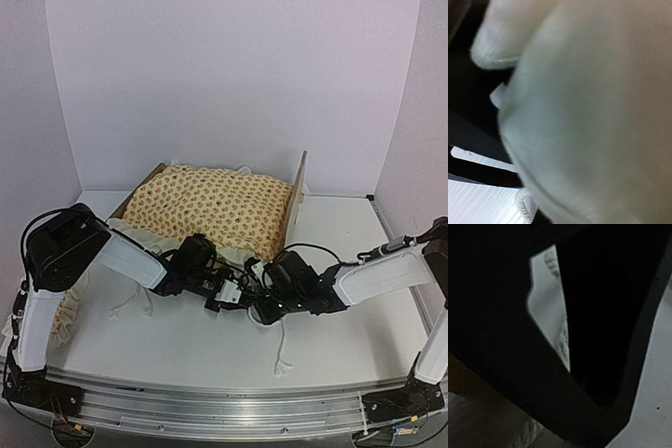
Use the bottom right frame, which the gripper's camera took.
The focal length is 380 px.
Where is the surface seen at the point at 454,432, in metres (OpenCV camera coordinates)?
(-0.049, 0.046, 0.167)

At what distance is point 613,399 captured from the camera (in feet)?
0.291

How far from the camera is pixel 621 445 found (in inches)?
4.72

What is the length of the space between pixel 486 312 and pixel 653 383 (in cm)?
8.5

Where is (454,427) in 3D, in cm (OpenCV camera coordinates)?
(-4.9, 4.3, 16.8)

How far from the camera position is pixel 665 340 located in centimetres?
12.1

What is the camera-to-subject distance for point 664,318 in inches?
4.84

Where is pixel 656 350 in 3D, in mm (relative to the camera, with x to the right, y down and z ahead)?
(32, 5, 122)

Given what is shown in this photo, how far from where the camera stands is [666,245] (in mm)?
69

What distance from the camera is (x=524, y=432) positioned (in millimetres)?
138

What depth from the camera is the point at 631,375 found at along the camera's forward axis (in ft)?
0.291

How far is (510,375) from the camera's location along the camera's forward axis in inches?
2.19

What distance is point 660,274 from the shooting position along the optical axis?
0.074m
